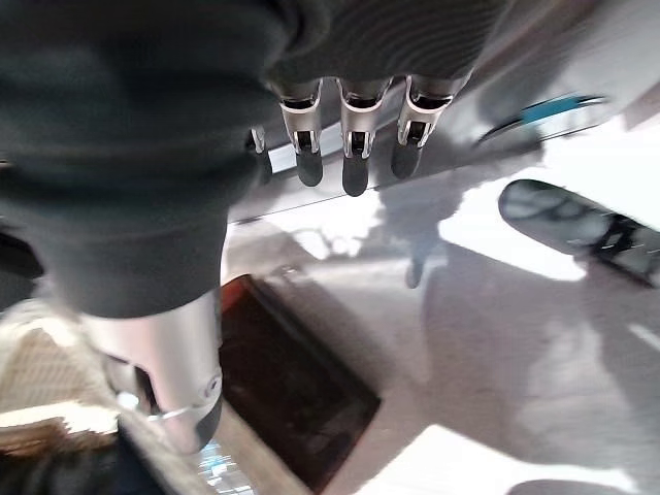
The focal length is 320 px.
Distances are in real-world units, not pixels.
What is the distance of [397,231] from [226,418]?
0.374m

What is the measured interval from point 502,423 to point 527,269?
0.692ft

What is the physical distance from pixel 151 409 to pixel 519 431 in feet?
1.687

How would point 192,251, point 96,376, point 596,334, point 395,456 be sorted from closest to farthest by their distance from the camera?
1. point 192,251
2. point 96,376
3. point 596,334
4. point 395,456

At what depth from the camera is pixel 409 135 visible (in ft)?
0.486

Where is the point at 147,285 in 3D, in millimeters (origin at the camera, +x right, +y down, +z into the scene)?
(-30, 4, 58)

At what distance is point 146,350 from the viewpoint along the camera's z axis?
6.5cm

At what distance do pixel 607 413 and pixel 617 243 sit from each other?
20.7 cm

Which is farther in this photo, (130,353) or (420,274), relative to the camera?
(420,274)

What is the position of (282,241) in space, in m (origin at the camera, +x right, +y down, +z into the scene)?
(-0.060, -0.041, 0.617)

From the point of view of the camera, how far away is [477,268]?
459 millimetres

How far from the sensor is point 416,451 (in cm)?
49.9

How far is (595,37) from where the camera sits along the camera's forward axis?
0.175 metres

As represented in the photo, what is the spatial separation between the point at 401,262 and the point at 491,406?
0.233 meters

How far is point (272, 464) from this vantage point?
0.223 m

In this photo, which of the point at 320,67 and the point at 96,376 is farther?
the point at 96,376

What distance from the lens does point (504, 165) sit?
1.448 ft

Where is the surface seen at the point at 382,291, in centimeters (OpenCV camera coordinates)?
(11.0, 4.5, 52.2)

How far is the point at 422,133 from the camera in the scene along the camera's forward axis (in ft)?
0.480

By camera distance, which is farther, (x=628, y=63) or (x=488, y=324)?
(x=488, y=324)

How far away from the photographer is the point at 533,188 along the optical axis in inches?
16.16

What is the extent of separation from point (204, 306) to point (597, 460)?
54.4 centimetres

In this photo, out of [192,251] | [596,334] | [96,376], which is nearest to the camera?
[192,251]
